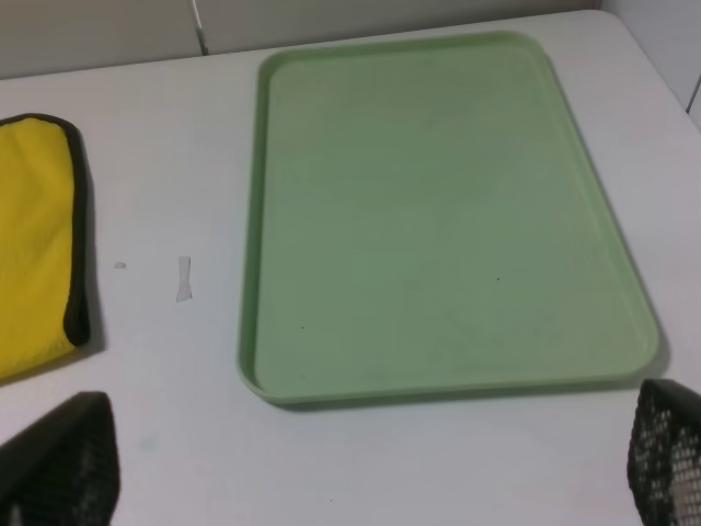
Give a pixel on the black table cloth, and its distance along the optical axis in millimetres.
Black table cloth not visible
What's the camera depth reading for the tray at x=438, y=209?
523 mm
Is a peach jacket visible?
No
